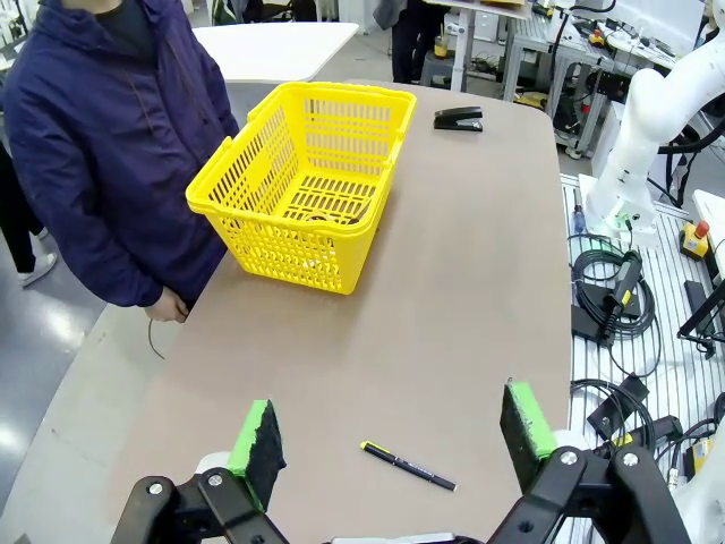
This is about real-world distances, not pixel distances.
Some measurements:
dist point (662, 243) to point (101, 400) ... 2.05 m.
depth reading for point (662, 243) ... 0.90 m.
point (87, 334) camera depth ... 1.61 m.
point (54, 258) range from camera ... 1.89 m.
